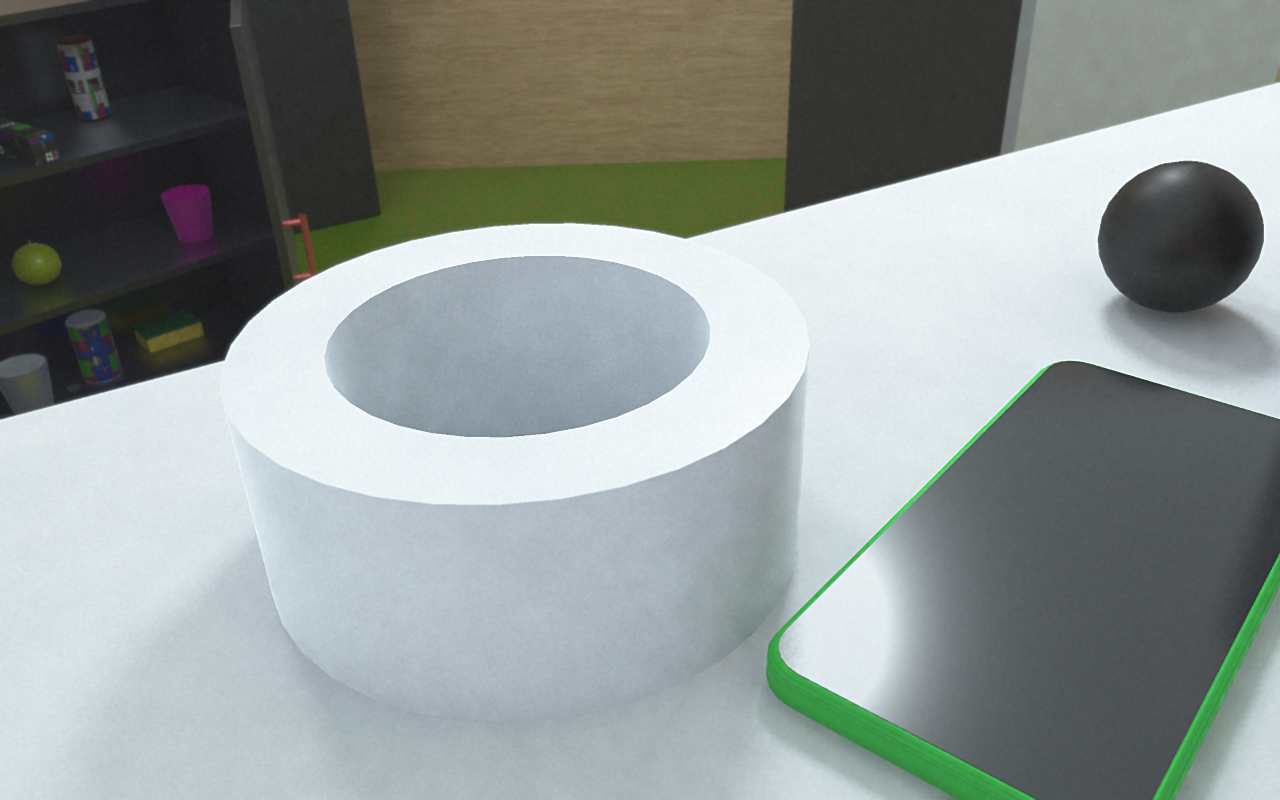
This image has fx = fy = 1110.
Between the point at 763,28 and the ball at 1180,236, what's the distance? The distance is about 106.4 inches.
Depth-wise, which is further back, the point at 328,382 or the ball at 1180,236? The ball at 1180,236 is further away.
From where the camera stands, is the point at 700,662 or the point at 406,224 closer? the point at 700,662
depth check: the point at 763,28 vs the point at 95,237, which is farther That would be the point at 763,28.
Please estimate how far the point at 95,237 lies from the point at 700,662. My estimate is 83.5 inches.
